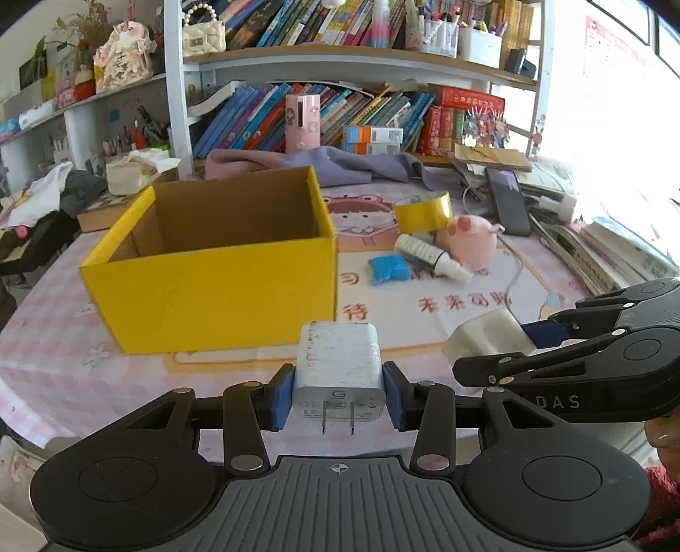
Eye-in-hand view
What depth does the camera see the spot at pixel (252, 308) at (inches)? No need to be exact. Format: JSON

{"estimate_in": 11}

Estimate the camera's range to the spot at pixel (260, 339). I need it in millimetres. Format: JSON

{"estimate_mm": 304}

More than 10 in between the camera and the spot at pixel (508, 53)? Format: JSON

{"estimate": true}

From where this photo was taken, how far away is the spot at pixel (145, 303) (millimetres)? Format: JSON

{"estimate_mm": 251}

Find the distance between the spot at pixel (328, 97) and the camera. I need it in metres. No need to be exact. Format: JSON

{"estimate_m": 0.68}

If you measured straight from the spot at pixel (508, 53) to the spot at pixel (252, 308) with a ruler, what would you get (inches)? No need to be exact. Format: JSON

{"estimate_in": 35}

